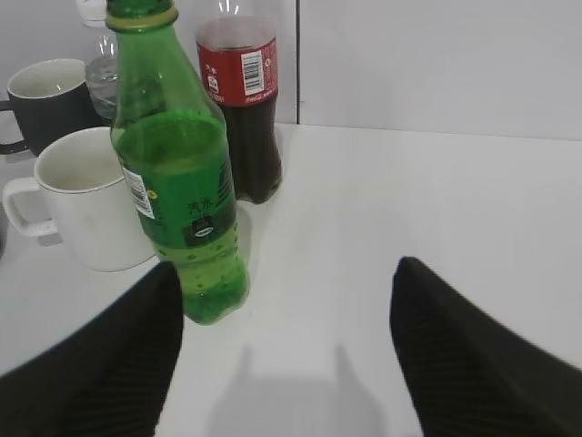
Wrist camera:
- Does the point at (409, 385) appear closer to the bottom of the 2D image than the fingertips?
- Yes.
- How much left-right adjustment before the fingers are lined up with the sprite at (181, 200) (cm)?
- Left: 5.2 centimeters.
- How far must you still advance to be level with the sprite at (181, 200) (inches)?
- Approximately 4.1 inches.
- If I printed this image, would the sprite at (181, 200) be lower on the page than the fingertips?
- No.
